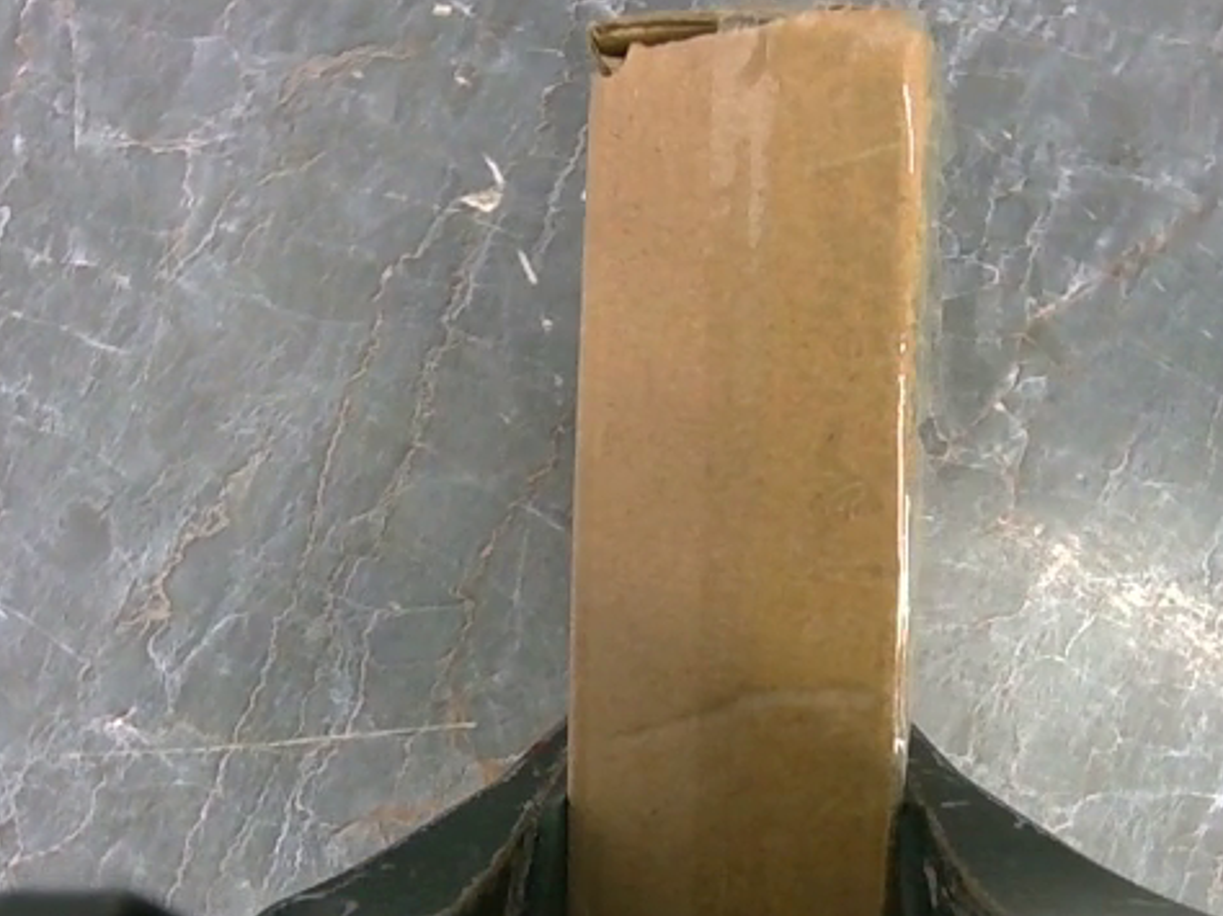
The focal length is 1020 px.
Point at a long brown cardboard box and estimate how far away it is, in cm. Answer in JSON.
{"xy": [757, 163], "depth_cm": 9.4}
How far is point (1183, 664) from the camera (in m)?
0.233
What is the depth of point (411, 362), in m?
0.223
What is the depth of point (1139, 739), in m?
0.233
